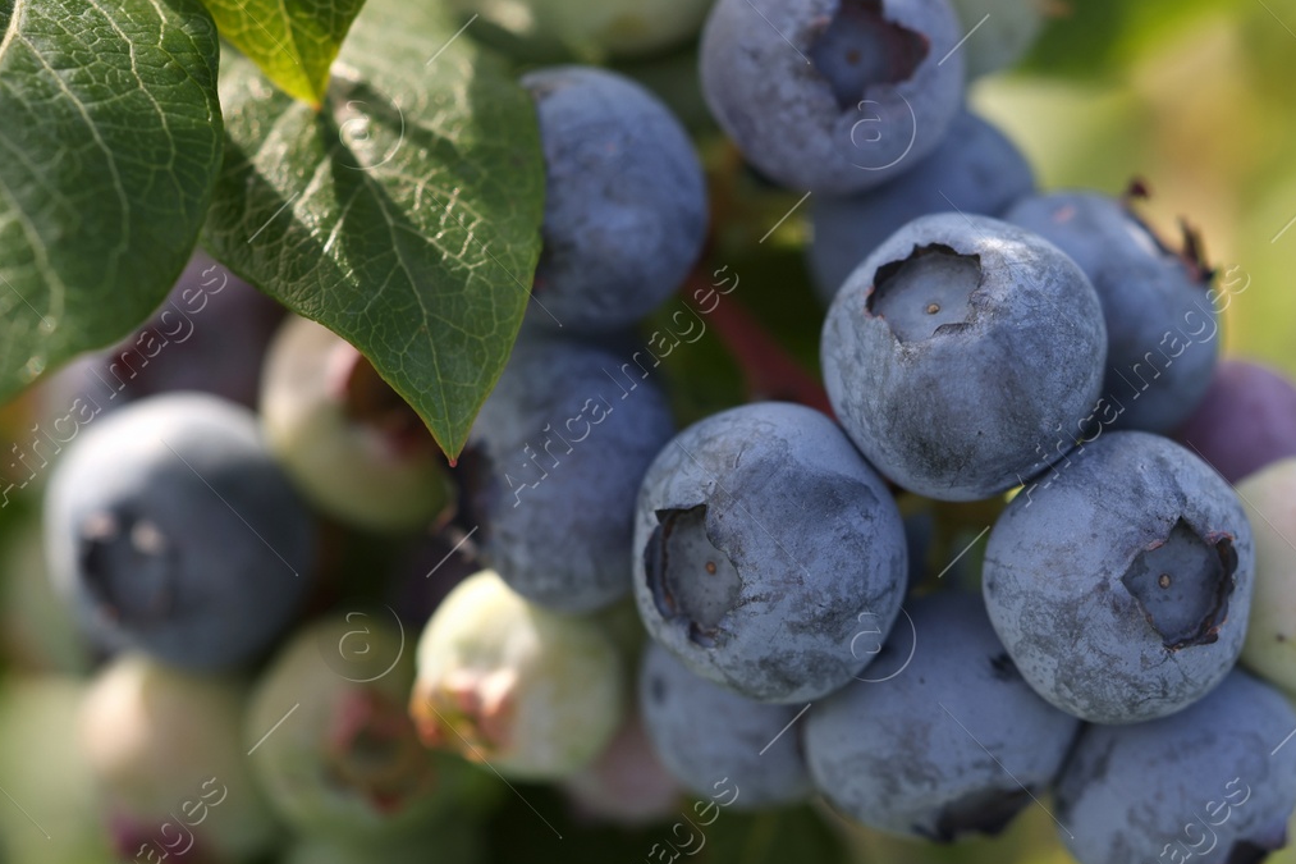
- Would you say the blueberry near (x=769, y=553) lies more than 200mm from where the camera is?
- no
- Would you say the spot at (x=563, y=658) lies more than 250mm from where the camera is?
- no
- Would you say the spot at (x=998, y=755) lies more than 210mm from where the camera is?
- no
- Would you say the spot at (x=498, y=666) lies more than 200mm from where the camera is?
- no
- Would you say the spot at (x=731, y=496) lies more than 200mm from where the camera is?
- no
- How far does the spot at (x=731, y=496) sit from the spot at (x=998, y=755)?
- 0.8in
